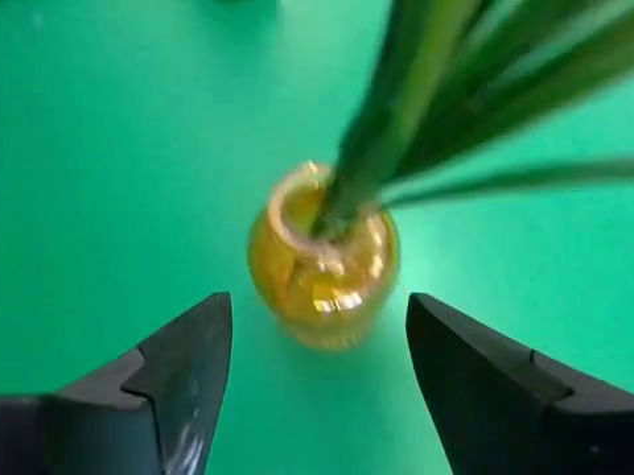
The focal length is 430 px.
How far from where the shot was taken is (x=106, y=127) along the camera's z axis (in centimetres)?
32.3

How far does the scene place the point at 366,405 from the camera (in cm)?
24.3

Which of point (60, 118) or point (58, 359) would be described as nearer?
point (58, 359)

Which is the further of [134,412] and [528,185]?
[528,185]

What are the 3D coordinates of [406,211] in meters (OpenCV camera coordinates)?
(0.057, -0.017, 0.284)

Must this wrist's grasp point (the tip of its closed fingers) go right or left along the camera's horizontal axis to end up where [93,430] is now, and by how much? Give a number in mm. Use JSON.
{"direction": "left", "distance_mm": 24}

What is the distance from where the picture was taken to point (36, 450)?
0.03 metres

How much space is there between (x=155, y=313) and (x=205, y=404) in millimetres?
205

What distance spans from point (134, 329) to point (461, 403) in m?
0.23

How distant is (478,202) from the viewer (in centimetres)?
28.3

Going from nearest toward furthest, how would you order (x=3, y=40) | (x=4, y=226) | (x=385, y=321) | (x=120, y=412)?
(x=120, y=412) < (x=385, y=321) < (x=4, y=226) < (x=3, y=40)

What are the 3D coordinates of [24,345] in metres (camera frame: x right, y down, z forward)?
(-0.192, 0.071, 0.264)

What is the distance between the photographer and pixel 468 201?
284 mm

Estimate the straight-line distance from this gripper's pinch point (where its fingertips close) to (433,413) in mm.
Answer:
34

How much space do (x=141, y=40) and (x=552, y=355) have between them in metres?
0.38

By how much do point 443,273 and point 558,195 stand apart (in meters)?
0.09

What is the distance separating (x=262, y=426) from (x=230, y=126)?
0.681 ft

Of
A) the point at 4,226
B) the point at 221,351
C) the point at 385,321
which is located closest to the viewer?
the point at 221,351

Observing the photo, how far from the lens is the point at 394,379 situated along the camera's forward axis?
0.25 metres

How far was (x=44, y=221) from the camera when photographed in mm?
297

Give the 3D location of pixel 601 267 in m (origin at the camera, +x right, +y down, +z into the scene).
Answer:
(0.166, 0.017, 0.264)

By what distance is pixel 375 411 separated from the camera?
242 millimetres

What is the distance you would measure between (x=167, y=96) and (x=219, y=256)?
144 millimetres

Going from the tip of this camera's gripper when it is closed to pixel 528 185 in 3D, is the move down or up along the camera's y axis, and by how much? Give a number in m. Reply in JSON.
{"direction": "up", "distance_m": 0.053}

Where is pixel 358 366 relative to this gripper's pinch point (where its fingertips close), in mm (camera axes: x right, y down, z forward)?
(22, 55, 141)

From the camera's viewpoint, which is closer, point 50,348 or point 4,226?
point 50,348

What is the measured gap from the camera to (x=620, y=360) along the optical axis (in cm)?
24.5
